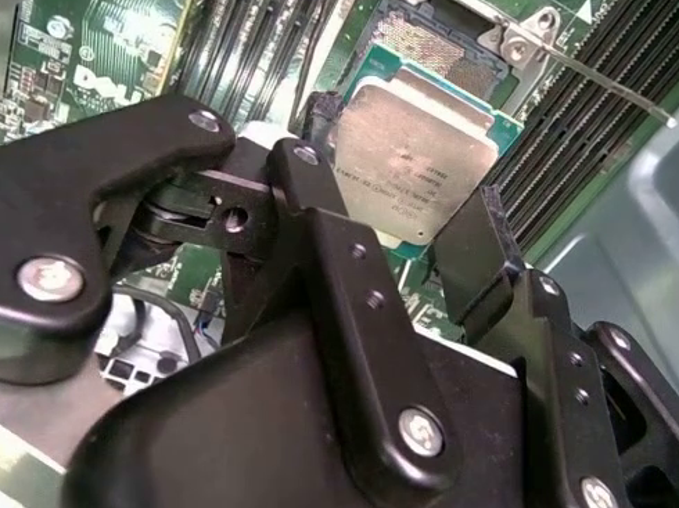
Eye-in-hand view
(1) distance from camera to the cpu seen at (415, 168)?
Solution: I'd say 0.147 m.
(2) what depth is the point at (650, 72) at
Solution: Roughly 0.187 m from the viewpoint.
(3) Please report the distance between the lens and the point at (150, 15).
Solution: Approximately 0.190 m.
